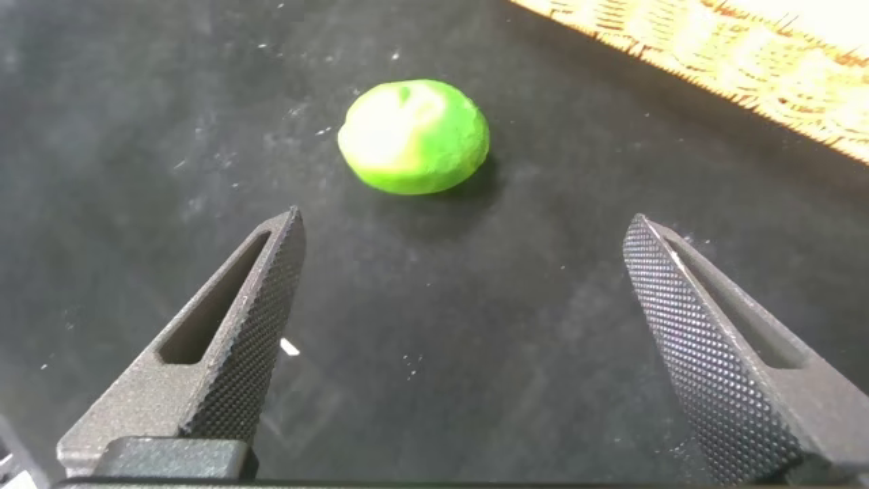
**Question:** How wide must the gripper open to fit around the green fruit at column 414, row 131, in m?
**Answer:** roughly 0.085 metres

